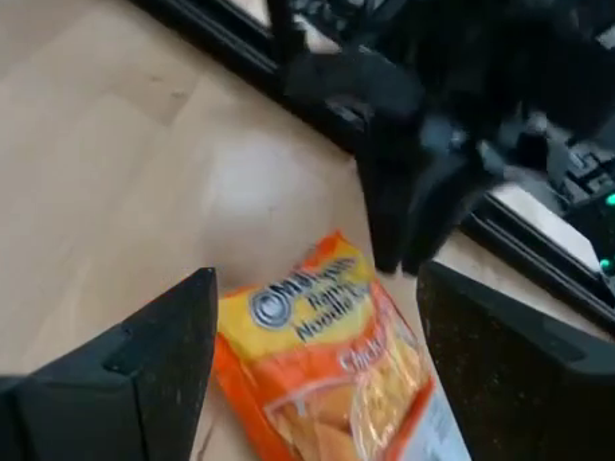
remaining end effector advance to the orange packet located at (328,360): 3.1 in
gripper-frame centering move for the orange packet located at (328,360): right 0.8 in; down 3.3 in
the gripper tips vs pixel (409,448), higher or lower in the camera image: higher
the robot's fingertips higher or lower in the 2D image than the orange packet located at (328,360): higher
